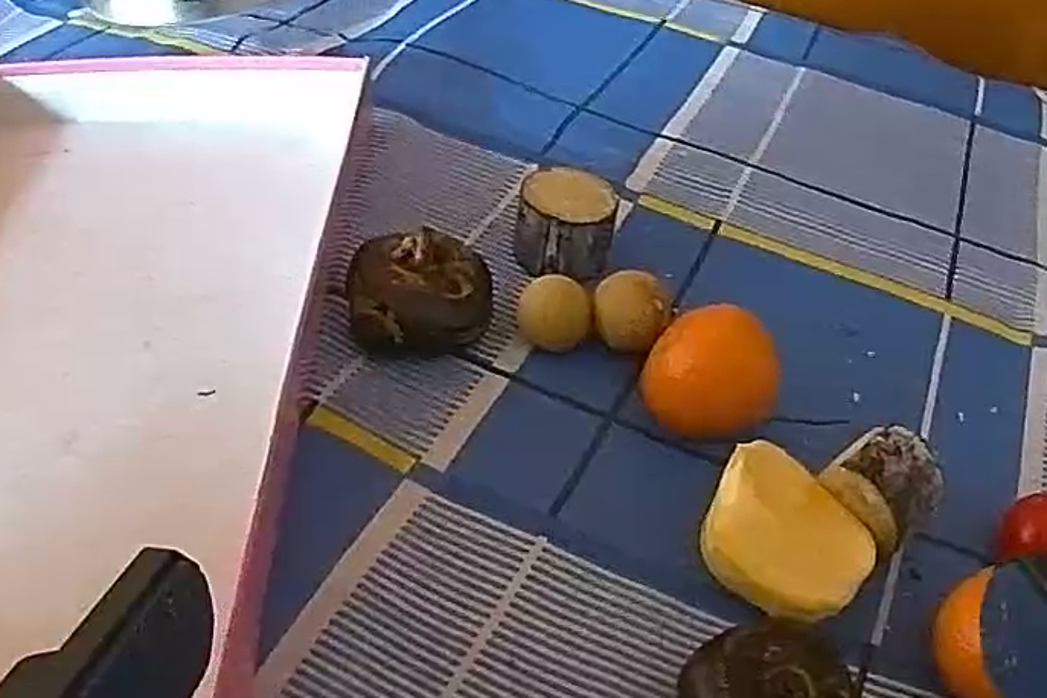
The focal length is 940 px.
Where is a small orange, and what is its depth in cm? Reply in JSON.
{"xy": [710, 378], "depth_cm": 26.0}
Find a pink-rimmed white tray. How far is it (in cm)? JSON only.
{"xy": [34, 365], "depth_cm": 26.0}
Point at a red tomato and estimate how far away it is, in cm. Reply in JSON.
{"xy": [1041, 521], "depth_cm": 24.0}
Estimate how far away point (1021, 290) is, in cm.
34.9
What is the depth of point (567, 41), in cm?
46.0
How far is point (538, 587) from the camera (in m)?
0.232
